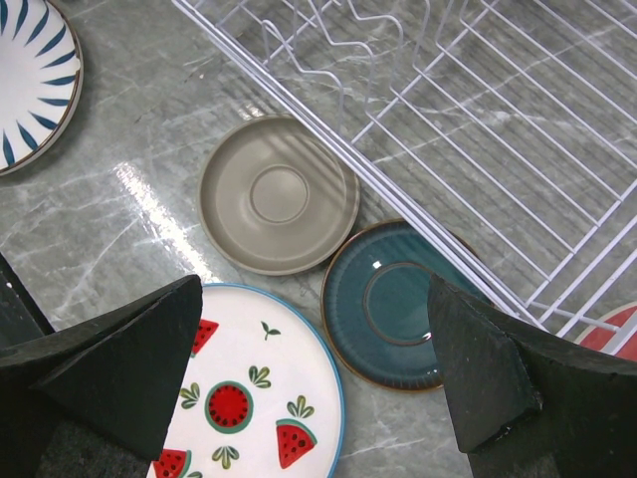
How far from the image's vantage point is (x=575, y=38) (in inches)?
14.09

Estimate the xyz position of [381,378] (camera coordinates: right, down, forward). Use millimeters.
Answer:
(45, 115, 317)

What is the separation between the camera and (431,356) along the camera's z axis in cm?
32.0

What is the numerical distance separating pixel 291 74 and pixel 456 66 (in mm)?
155

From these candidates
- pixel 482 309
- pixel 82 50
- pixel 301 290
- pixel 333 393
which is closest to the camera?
pixel 482 309

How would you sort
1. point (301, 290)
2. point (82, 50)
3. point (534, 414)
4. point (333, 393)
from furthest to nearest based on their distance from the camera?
point (82, 50) > point (301, 290) > point (333, 393) > point (534, 414)

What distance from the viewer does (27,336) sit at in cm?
35.2

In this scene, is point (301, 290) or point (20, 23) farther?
point (20, 23)

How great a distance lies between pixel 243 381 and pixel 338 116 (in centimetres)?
24.9

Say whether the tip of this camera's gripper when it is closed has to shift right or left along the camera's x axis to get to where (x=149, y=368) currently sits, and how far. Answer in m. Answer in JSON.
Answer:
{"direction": "left", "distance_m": 0.043}

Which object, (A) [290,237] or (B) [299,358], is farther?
(A) [290,237]

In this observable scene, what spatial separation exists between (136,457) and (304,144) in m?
0.298

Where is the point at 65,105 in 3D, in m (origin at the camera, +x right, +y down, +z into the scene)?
(-0.250, -0.126, 0.372)

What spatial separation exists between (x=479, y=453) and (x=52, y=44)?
49.0cm

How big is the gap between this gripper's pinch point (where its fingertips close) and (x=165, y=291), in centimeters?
5.2

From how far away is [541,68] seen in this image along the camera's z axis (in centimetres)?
35.6

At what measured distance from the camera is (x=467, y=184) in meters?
0.345

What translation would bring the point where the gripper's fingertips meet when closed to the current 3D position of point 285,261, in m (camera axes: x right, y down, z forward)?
(-0.031, 0.003, 0.196)

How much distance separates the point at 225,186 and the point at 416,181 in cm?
17.4

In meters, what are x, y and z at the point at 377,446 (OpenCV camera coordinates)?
(0.042, 0.172, 0.319)

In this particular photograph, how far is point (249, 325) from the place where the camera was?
332 mm

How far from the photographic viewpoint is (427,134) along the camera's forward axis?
0.354m

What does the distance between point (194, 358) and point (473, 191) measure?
0.923 feet

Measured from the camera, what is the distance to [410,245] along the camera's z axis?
334 mm

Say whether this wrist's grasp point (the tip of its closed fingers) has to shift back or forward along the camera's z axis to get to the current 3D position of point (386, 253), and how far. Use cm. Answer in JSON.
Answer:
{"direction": "forward", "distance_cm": 18.5}

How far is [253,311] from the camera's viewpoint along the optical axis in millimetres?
332

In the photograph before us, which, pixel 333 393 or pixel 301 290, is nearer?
pixel 333 393
